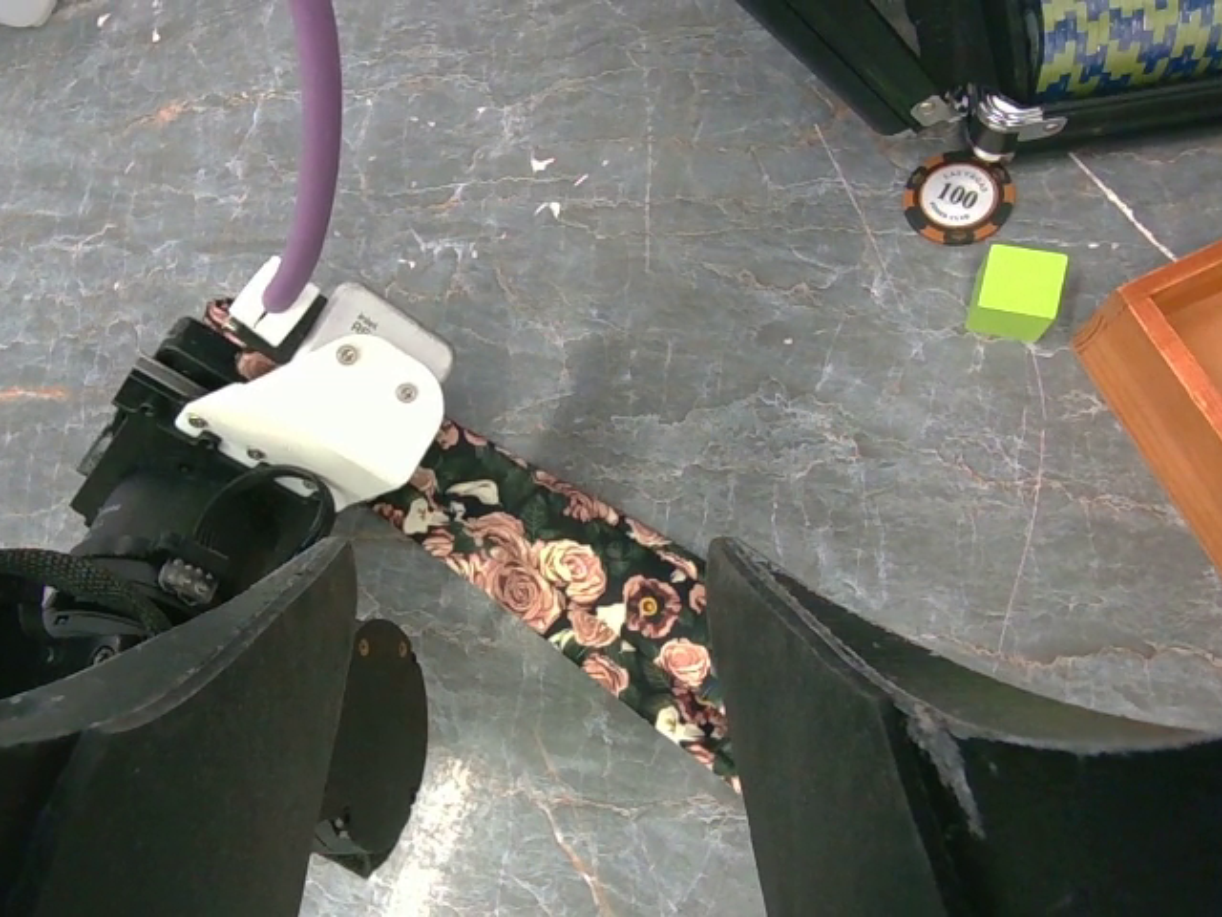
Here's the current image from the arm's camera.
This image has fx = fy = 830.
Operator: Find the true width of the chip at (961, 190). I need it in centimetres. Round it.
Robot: Maybe 4 centimetres.
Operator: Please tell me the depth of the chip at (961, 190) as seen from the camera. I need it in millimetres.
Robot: That's 321 millimetres.
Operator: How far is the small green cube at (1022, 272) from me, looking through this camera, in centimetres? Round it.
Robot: Estimated at 29 centimetres.
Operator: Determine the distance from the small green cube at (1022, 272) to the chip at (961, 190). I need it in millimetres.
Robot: roughly 52 millimetres
